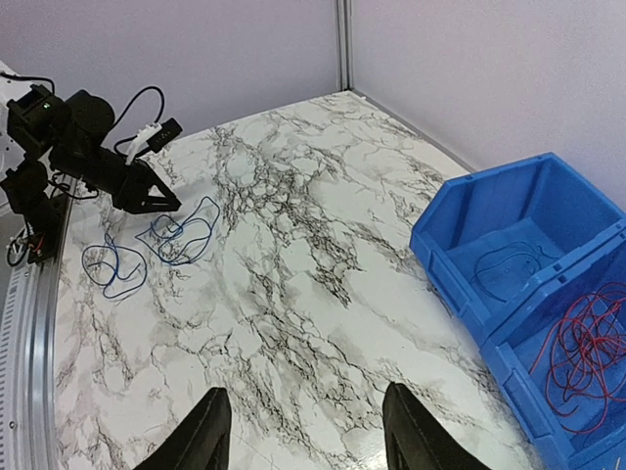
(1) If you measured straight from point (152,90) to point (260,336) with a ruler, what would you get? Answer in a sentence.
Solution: The distance from point (152,90) to point (260,336) is 620 millimeters.
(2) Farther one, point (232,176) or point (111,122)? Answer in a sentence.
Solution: Comparing point (111,122) and point (232,176), the more distant object is point (232,176).
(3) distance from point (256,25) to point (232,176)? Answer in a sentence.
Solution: distance from point (256,25) to point (232,176) is roughly 395 millimeters
